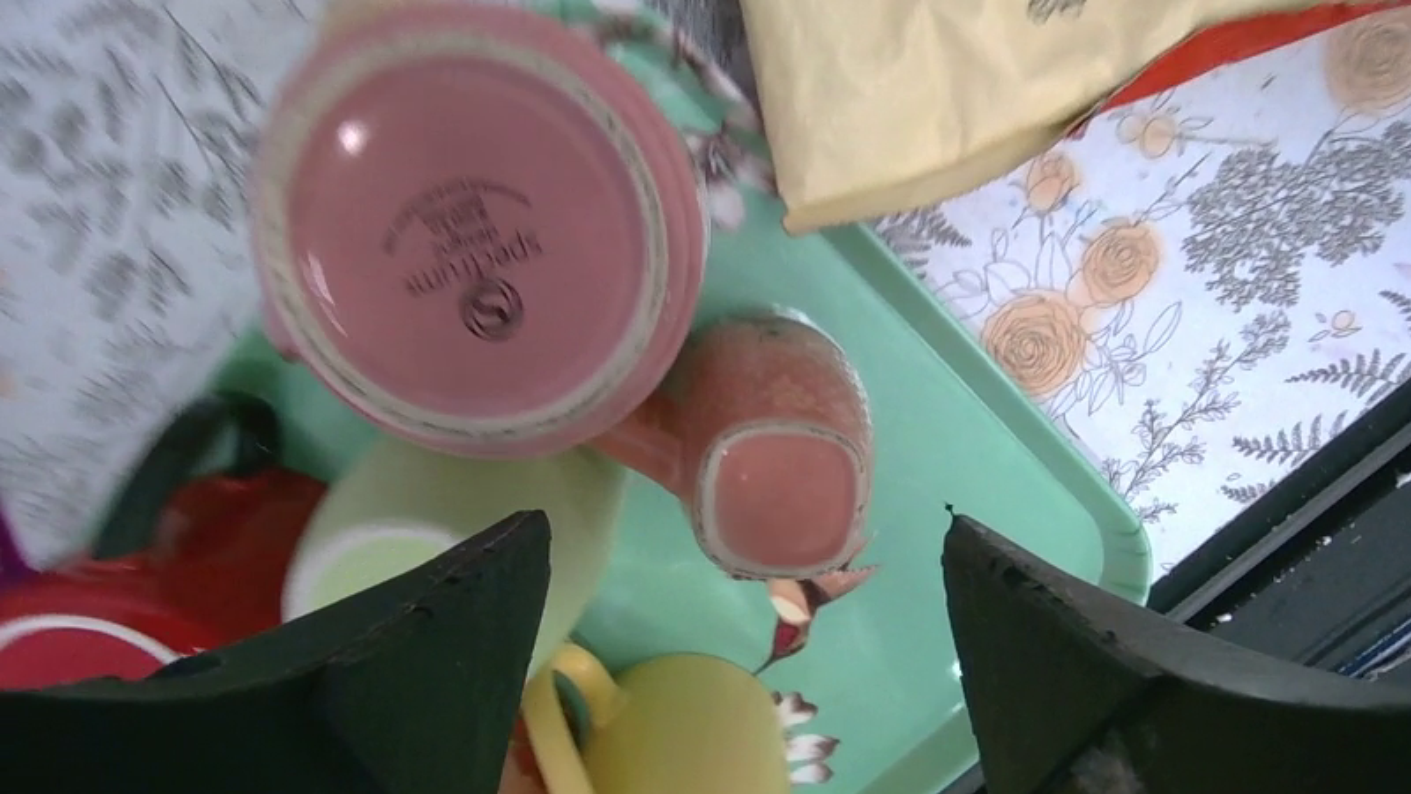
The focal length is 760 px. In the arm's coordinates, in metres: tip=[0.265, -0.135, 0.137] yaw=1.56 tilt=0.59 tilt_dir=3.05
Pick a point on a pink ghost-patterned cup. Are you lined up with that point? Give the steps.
Pink ghost-patterned cup: pixel (750, 436)
Going straight down, the gripper lands at: (735, 467)
Offset right in the image ≈ 0.004 m
Offset up in the image ≈ 0.007 m
Image right, in the arm's axes = (cos(yaw), sin(yaw)) = (cos(1.56), sin(1.56)) = (0.011, 1.000)
Image up, in the arm's axes = (-sin(yaw), cos(yaw)) = (-1.000, 0.011)
Move = offset right · image right + offset up · image up = 0.004 · (0.011, 1.000) + 0.007 · (-1.000, 0.011) = (-0.007, 0.004) m
Target = tip + move = (0.265, -0.135) + (-0.007, 0.004) = (0.258, -0.131) m
Distance to move = √((-0.007)² + 0.004²) = 0.008 m
Lined up (within 0.02 m)? 0.008 < 0.02, so yes
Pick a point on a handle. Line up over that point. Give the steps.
Handle: pixel (221, 410)
Going straight down, the gripper lands at: (735, 467)
Offset right in the image ≈ -0.158 m
Offset up in the image ≈ 0.000 m
Image right, in the arm's axes = (cos(yaw), sin(yaw)) = (cos(1.56), sin(1.56)) = (0.011, 1.000)
Image up, in the arm's axes = (-sin(yaw), cos(yaw)) = (-1.000, 0.011)
Move = offset right · image right + offset up · image up = -0.158 · (0.011, 1.000) + 0.000 · (-1.000, 0.011) = (-0.002, -0.158) m
Target = tip + move = (0.265, -0.135) + (-0.002, -0.158) = (0.263, -0.293) m
Distance to move = √((-0.002)² + (-0.158)²) = 0.158 m
Lined up before moving (within 0.02 m)? 0.158 ≥ 0.02, so no
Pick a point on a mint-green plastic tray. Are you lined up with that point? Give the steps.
Mint-green plastic tray: pixel (974, 454)
Going straight down, the gripper lands at: (735, 467)
Offset right in the image ≈ 0.091 m
Offset up in the image ≈ -0.028 m
Image right, in the arm's axes = (cos(yaw), sin(yaw)) = (cos(1.56), sin(1.56)) = (0.011, 1.000)
Image up, in the arm's axes = (-sin(yaw), cos(yaw)) = (-1.000, 0.011)
Move = offset right · image right + offset up · image up = 0.091 · (0.011, 1.000) + (-0.028) · (-1.000, 0.011) = (0.029, 0.091) m
Target = tip + move = (0.265, -0.135) + (0.029, 0.091) = (0.294, -0.044) m
Distance to move = √(0.029² + 0.091²) = 0.096 m
Lined up (within 0.02 m)? 0.096 ≥ 0.02, so no
